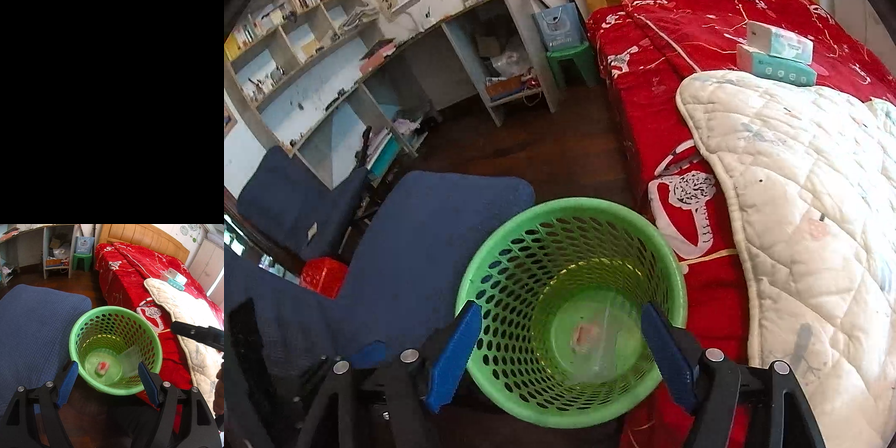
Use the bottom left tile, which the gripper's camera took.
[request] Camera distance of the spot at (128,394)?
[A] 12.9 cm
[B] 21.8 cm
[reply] [B]
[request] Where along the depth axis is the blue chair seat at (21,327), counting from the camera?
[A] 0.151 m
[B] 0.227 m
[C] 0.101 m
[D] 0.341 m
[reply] [B]
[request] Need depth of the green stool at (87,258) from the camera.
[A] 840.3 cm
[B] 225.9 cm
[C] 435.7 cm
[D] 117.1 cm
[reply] [D]
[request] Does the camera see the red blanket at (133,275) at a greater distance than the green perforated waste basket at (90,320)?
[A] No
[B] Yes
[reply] [B]
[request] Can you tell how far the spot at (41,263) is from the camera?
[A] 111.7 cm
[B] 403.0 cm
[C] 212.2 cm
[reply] [A]
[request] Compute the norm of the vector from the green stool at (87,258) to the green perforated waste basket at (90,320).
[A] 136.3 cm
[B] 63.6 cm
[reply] [A]
